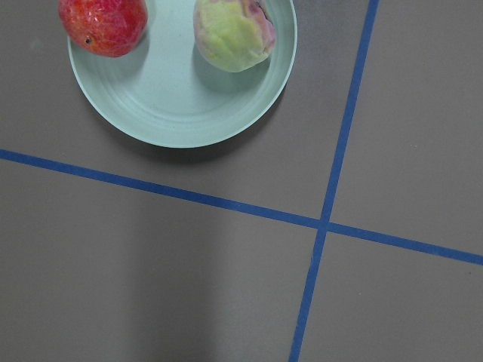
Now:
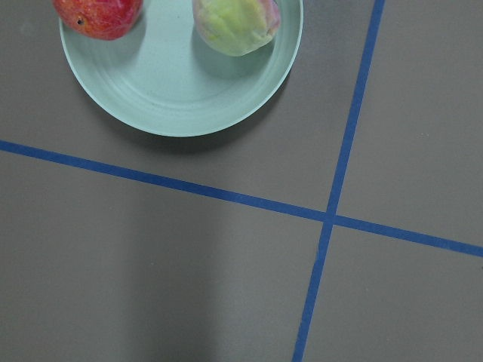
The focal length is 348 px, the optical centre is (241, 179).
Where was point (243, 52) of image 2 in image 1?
[241, 68]
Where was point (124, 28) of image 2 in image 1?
[129, 46]
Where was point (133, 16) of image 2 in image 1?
[138, 35]
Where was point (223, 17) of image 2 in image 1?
[223, 37]
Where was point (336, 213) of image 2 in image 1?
[330, 221]
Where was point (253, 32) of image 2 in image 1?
[250, 50]
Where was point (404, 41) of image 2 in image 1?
[393, 57]
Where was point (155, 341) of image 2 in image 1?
[156, 344]
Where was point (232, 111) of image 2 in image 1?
[231, 123]
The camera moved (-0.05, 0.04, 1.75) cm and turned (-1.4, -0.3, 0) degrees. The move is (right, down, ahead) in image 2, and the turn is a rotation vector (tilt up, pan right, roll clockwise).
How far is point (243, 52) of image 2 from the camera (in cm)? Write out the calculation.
Match in image 1: (241, 68)
Lens distortion: small
With the camera's turn undone = (241, 68) rotated by (1.4, 0.3, 0) degrees = (243, 59)
Shift in y = 59 - 52 = 7 px, too small to triangulate
Depth ≈ 31.2 cm
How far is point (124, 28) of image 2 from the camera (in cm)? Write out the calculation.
Match in image 1: (129, 46)
Lens distortion: small
With the camera's turn undone = (129, 46) rotated by (1.4, 0.3, 0) degrees = (130, 36)
Shift in y = 36 - 28 = 8 px, too small to triangulate
Depth ≈ 31.4 cm
